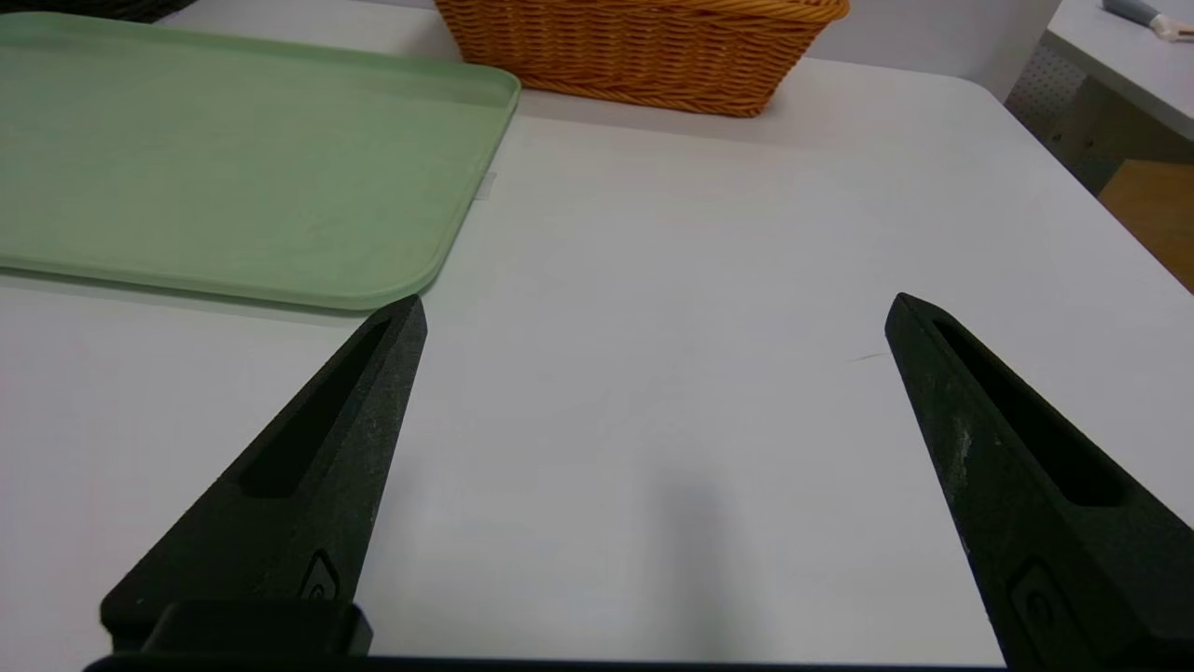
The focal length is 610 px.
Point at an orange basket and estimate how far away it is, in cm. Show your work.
Location: (643, 50)
Edges: (463, 58), (799, 58)
Span in pixels = 799 - 463 = 336 px
True span ≈ 23.9 cm
Distance from the camera = focal length · true span / span in pixels = 610 · 23.9 / 336 = 43.4 cm
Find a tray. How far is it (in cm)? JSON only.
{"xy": [232, 158], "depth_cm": 33.7}
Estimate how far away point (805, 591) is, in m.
0.187
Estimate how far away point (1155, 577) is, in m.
0.062
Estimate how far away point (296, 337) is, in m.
0.245
